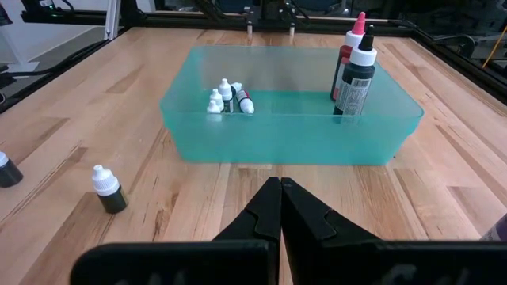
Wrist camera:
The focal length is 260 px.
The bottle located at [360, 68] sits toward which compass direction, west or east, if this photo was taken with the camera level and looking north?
east

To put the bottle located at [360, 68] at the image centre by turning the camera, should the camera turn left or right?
right

